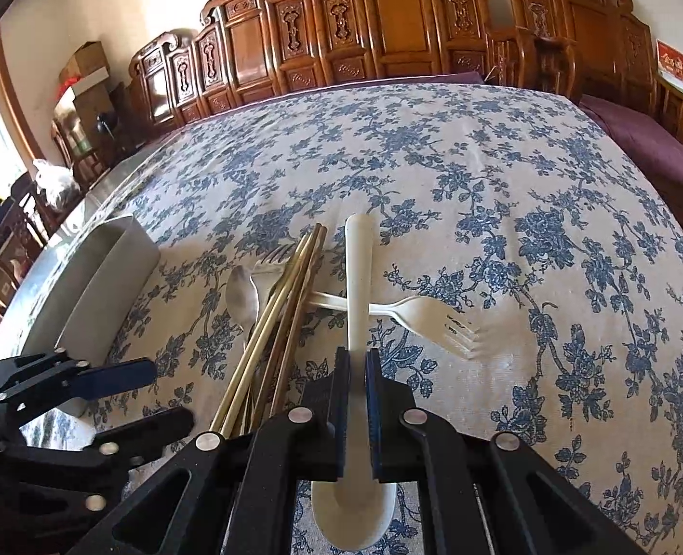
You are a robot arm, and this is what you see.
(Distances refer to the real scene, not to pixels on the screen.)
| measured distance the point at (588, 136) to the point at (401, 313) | 406 mm |
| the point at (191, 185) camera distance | 374 mm |
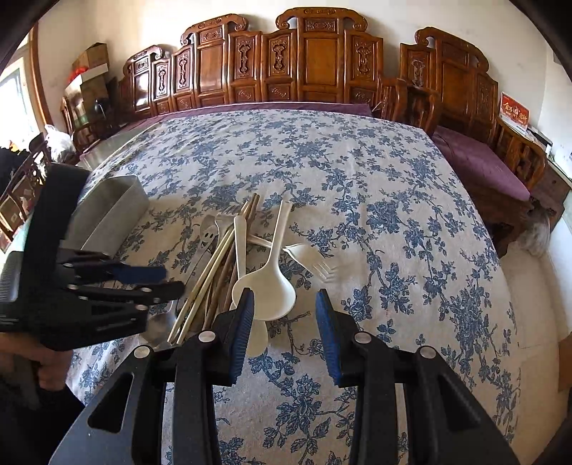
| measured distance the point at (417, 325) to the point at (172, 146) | 616 mm |
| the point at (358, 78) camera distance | 923 mm |
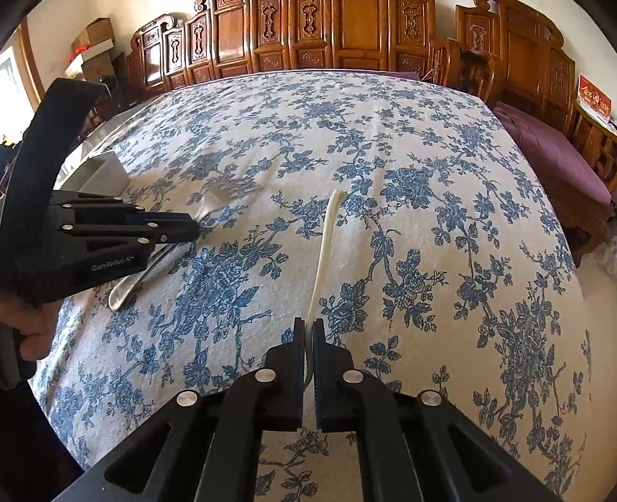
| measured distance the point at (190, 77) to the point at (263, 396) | 1790 mm |
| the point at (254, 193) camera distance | 225 mm |
